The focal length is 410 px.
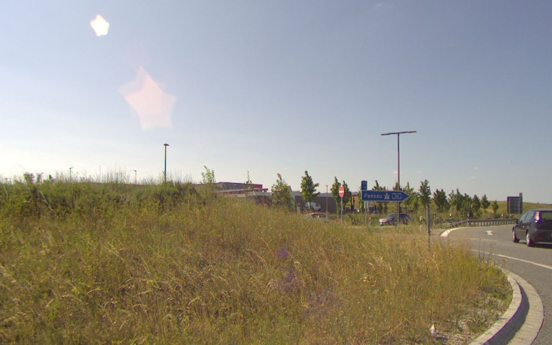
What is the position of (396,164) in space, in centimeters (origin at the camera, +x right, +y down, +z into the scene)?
(899, -54, 3208)

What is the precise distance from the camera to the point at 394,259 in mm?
8037

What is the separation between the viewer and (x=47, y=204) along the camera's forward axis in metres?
8.20

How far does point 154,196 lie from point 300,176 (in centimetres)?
5446

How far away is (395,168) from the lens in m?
32.1

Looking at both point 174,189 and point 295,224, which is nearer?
point 295,224

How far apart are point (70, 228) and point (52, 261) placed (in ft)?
5.64

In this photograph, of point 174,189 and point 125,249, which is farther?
point 174,189

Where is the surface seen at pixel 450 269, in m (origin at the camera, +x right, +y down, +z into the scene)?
(2.86, 1.55, 6.99)

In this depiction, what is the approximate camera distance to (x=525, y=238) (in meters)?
16.7

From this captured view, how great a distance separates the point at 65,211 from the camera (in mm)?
7881

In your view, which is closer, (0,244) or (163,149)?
(0,244)

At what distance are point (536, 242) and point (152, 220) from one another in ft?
49.0

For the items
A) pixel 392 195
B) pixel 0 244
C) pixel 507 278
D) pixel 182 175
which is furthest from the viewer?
pixel 392 195

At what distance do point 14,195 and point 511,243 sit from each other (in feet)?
54.7

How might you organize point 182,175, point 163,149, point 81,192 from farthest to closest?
point 163,149, point 182,175, point 81,192

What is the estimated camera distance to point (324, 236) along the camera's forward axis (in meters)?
9.30

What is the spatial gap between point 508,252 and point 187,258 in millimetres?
10896

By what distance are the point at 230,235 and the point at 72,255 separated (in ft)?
9.59

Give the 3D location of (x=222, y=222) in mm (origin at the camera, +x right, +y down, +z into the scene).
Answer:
(-1016, 905, 7705)

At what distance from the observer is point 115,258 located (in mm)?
5576

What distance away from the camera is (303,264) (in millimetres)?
6350

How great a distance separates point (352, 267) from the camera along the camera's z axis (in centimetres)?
667
